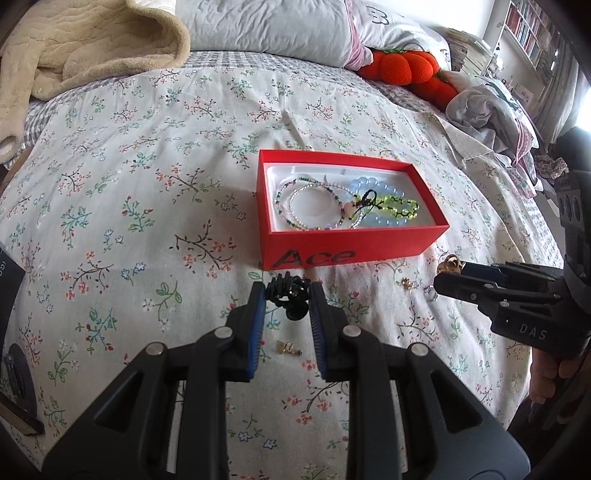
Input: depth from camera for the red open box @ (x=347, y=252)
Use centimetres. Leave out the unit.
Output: 18.6
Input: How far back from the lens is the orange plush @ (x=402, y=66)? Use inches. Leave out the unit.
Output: 22.2
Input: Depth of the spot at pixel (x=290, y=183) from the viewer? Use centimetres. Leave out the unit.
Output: 20.4
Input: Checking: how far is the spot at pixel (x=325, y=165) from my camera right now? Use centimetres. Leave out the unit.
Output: 21.6
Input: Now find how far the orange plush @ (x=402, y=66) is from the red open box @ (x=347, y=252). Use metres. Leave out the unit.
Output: 0.801
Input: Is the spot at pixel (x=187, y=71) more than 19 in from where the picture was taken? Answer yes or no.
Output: No.
